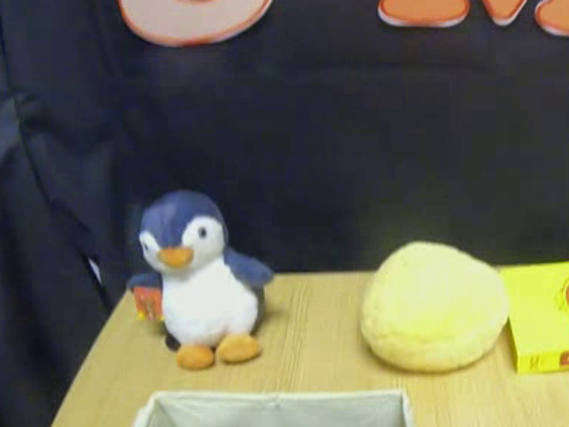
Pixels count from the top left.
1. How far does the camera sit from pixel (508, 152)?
66cm
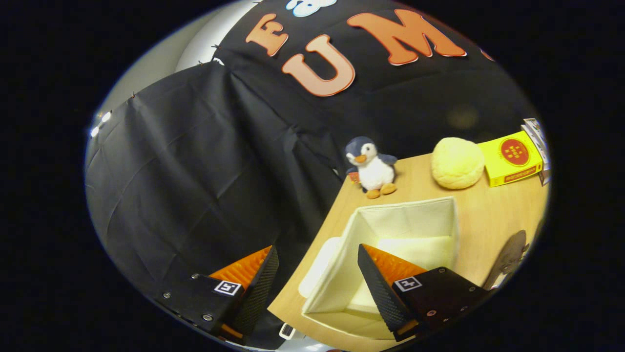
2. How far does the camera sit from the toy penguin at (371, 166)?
50cm
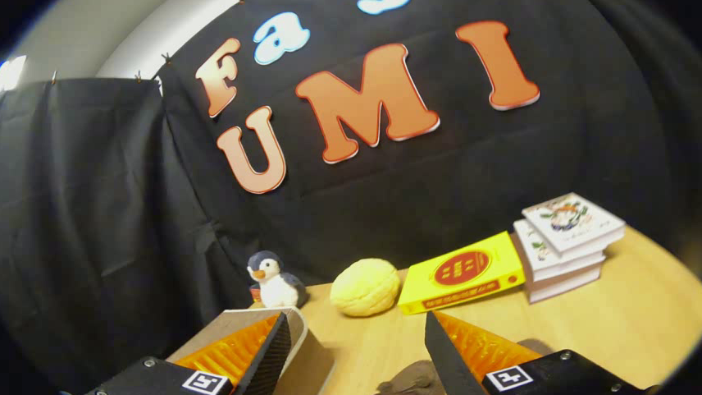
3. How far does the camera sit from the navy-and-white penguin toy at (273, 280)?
71cm
